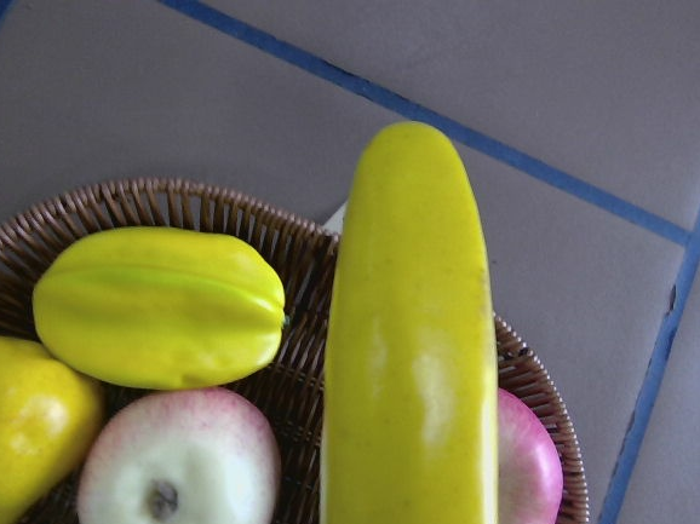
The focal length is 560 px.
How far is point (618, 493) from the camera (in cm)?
30.6
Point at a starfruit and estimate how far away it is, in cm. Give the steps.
Location: (149, 307)
Endpoints: (33, 307), (282, 307)
Size in pixels = 282 - 33 = 249 px
Actual size ≈ 10.0 cm
Distance = focal length * actual size / size in pixels = 560 * 10.0 / 249 = 22.5 cm
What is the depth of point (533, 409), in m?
0.264
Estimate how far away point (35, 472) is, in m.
0.204
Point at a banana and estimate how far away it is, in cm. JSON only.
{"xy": [411, 442], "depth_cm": 11.1}
